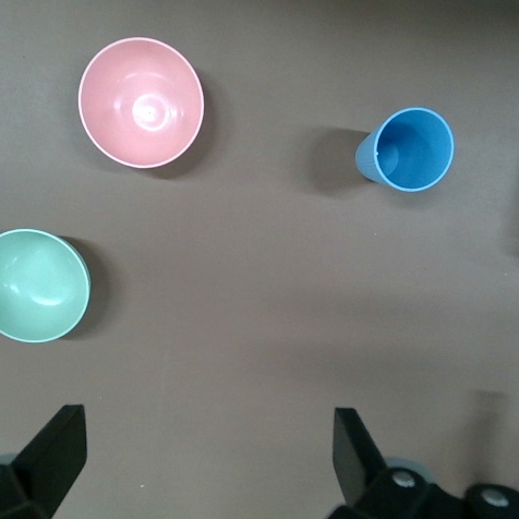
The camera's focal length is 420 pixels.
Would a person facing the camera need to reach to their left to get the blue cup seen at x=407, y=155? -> Yes.
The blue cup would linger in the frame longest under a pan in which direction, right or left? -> Right.
